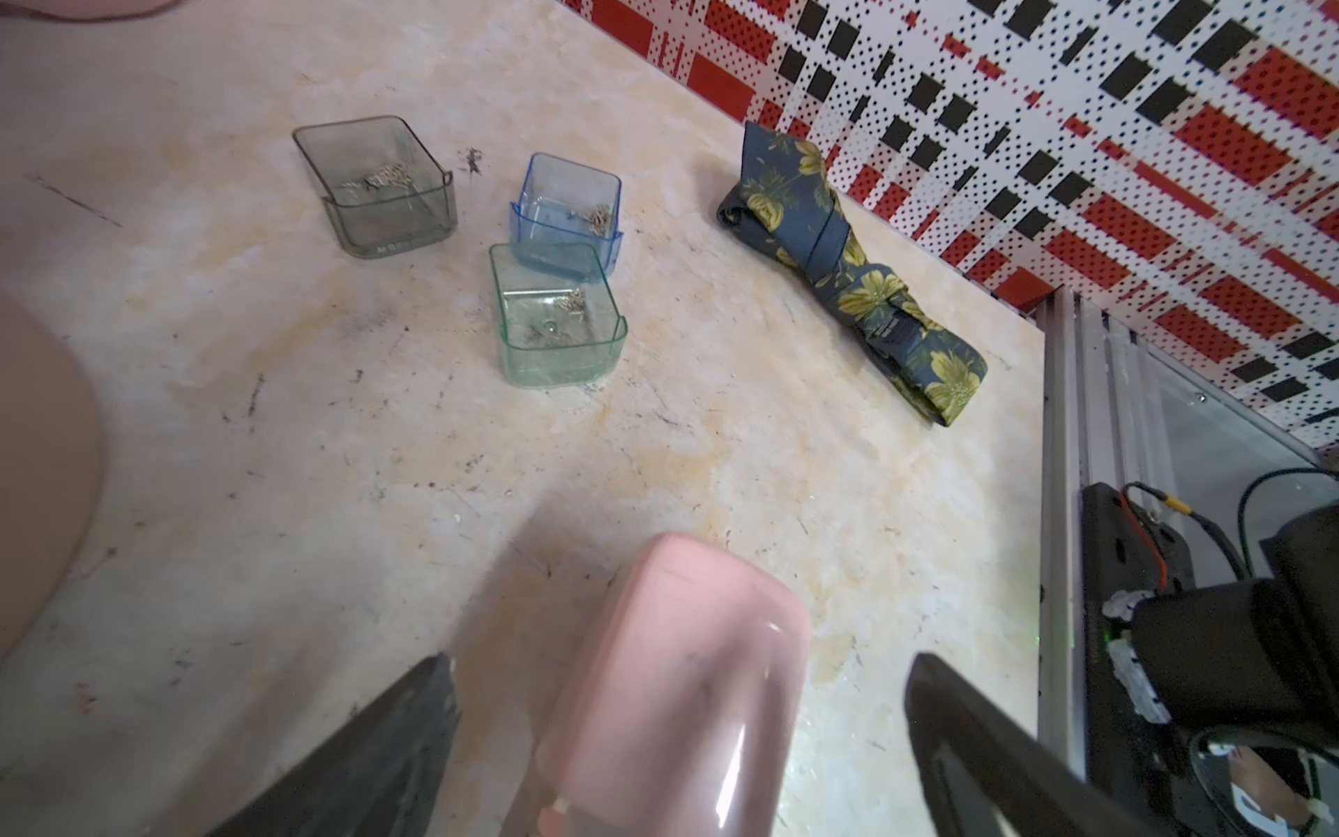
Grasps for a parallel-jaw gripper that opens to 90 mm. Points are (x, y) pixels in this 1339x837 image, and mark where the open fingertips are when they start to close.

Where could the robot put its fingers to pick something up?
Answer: [[476, 368], [640, 368]]

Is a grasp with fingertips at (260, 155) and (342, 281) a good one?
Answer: No

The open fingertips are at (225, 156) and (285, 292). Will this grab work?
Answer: No

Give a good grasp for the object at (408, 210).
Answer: [[283, 204], [457, 179]]

